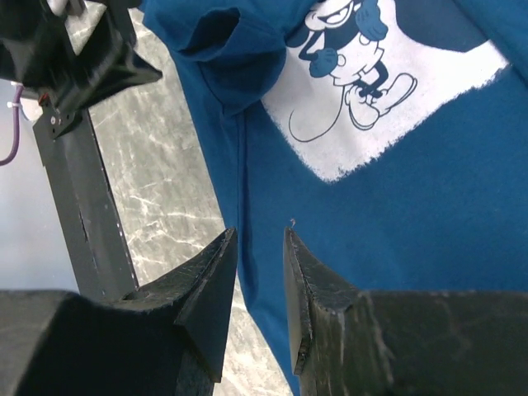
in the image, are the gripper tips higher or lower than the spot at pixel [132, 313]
higher

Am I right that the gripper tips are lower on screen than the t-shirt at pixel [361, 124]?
yes

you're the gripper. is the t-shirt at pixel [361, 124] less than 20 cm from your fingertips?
yes

